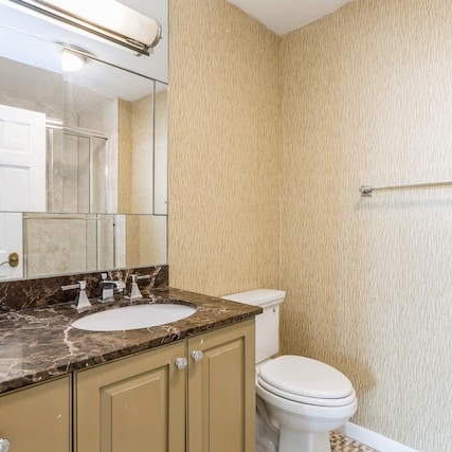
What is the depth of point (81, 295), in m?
1.160
